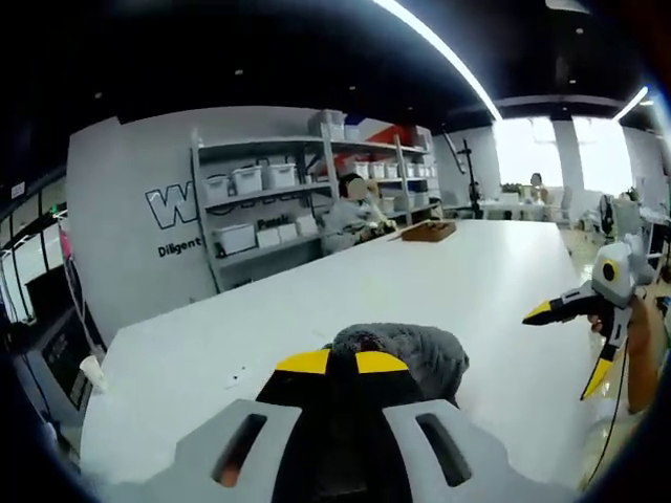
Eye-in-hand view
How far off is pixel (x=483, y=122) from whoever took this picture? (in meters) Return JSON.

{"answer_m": 3.91}

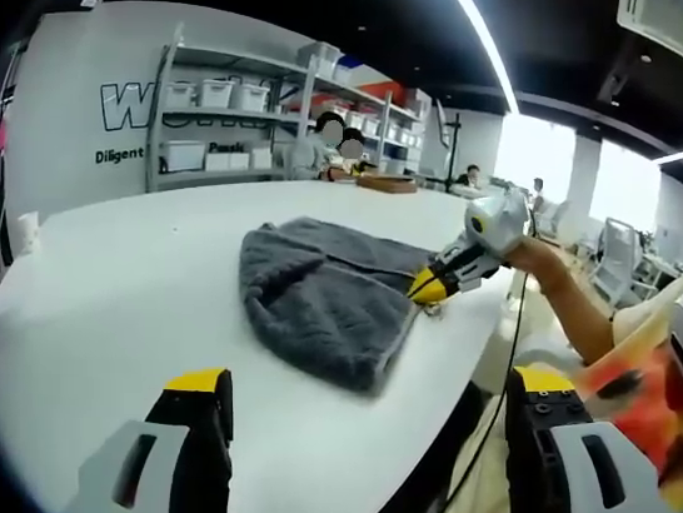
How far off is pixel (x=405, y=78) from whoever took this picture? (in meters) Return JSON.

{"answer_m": 4.06}

